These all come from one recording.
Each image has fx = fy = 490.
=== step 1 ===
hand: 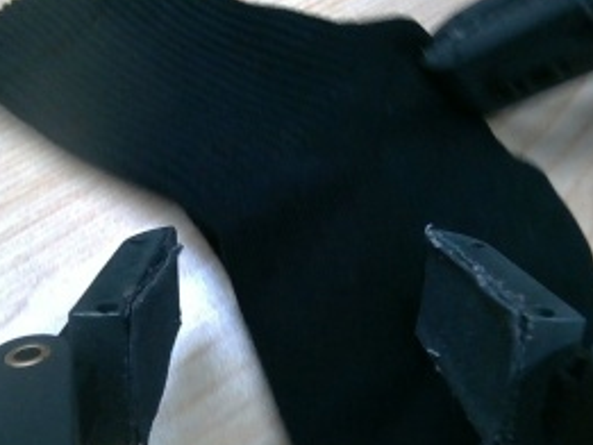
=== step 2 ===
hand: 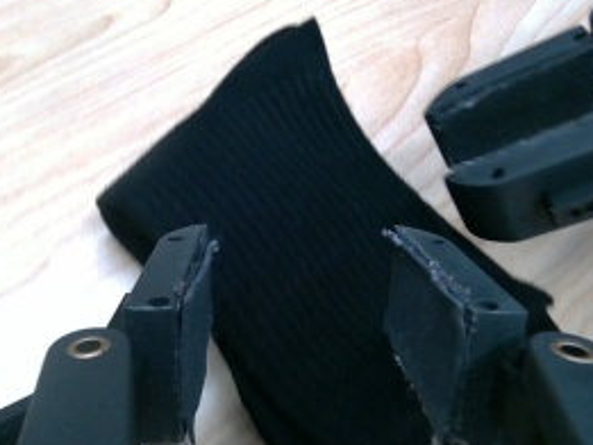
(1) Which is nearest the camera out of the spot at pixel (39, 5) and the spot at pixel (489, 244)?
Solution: the spot at pixel (489, 244)
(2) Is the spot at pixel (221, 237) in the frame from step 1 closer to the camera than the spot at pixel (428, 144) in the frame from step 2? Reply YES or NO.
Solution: YES
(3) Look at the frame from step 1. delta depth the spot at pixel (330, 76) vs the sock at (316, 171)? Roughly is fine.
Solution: ~0.02 m
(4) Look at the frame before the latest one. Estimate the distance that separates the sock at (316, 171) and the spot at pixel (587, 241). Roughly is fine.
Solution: ~0.07 m
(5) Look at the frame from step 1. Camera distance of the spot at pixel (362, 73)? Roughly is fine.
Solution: ~0.14 m
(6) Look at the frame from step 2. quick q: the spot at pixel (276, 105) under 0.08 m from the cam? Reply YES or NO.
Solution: NO
